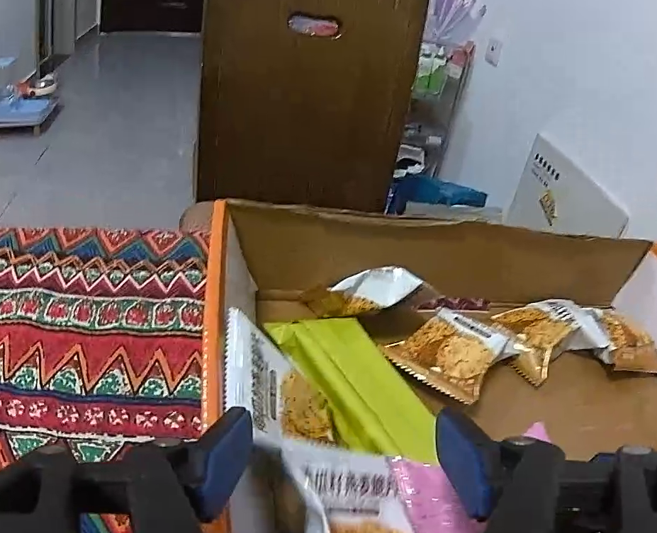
Input: Give a pixel on a white cracker packet, and its distance along the optical axis in centimetres. (Use "N/A" if it's out of view.)
Output: [272, 384], 21.5 centimeters
Input: Find a brown wooden panel and give the pixel. (Use "N/A" if it's out of view.)
Output: [307, 79]
Input: I need to know which of the spot at [453, 456] and the lime green bar is farther from the camera. (Use "N/A" if it's out of view.)
Output: The lime green bar
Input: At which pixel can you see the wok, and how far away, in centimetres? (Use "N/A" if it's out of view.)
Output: N/A
